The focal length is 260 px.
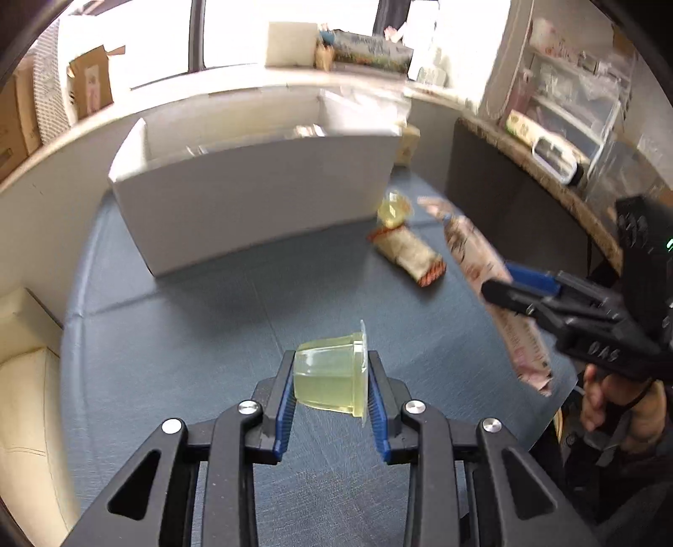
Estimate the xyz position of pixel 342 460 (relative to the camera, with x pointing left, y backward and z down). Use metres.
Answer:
(-0.007, -0.159, 0.123)

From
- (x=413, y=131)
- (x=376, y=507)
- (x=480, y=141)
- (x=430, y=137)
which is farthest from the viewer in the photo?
(x=480, y=141)

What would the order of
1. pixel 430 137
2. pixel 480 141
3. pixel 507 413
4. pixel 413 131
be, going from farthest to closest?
pixel 480 141 → pixel 430 137 → pixel 413 131 → pixel 507 413

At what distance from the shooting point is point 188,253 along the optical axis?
0.764ft

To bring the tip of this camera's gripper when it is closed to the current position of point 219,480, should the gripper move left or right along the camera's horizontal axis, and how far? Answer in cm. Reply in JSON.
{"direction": "left", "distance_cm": 2.6}

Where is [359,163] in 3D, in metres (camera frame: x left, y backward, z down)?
(-0.029, -0.247, -0.134)

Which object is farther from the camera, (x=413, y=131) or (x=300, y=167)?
(x=413, y=131)

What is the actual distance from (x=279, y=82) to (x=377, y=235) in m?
0.361

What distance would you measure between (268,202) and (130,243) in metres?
0.196

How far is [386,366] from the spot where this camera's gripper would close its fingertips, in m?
0.095

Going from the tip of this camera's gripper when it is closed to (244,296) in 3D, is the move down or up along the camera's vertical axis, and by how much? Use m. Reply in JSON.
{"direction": "up", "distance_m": 0.031}

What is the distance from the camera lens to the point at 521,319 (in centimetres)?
14.2

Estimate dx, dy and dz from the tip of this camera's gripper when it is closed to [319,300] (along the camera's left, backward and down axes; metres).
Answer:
(0.012, -0.108, -0.026)

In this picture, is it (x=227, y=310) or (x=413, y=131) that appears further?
(x=413, y=131)

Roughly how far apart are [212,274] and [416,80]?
86.0 centimetres

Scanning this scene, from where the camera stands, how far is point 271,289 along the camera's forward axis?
24.0 cm

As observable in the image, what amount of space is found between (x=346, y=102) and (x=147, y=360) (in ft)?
1.292

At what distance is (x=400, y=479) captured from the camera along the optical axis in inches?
5.99

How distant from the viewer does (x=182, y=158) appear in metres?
0.157

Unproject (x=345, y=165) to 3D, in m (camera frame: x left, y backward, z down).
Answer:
(-0.014, -0.241, -0.128)

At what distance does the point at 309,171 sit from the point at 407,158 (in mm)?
298

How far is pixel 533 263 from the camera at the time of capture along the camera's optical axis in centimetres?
87.0

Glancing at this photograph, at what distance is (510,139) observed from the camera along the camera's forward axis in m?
0.468

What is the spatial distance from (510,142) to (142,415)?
80.7 cm

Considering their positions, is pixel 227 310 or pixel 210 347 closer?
pixel 210 347

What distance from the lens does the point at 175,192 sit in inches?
6.94

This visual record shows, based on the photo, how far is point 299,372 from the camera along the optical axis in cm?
9.6
